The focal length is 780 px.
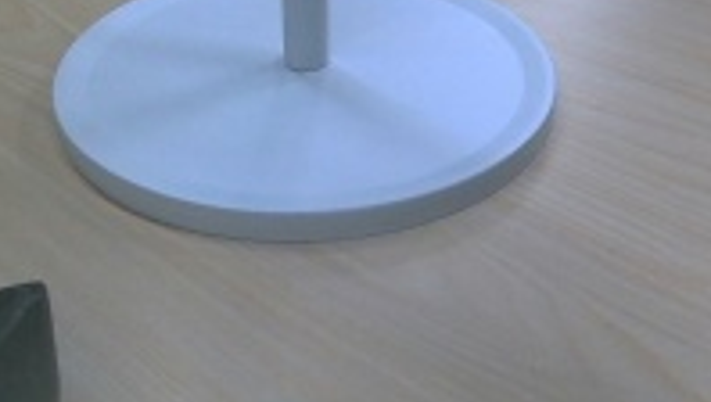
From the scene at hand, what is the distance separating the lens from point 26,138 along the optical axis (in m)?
0.313

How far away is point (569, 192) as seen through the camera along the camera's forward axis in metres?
0.284

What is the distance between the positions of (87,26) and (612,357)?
0.969ft

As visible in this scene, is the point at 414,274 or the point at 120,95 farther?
the point at 120,95

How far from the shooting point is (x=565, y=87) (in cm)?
34.4

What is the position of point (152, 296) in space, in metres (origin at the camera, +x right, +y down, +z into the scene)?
(-0.063, 0.030, 0.242)

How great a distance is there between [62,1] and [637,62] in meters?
0.289

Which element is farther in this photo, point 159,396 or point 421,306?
point 421,306

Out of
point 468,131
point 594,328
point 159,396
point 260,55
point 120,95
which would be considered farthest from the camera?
point 260,55

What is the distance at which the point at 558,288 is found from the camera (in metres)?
0.244

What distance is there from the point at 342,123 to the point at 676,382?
0.491 feet

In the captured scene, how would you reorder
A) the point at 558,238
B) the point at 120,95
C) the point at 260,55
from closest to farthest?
the point at 558,238 < the point at 120,95 < the point at 260,55

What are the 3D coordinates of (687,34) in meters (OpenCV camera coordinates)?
(0.161, -0.080, 0.385)

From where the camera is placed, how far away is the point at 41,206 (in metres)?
0.278

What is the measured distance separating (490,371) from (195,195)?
113mm

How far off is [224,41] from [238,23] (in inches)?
0.72

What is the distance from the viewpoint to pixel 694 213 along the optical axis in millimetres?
275

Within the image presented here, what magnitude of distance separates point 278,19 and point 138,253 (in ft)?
0.505

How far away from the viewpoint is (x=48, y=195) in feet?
0.925

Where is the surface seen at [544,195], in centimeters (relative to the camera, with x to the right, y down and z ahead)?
(6.8, -0.2, 28.2)

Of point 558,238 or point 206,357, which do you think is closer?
point 206,357

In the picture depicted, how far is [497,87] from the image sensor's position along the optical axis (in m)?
0.320

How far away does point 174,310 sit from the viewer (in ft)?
0.775
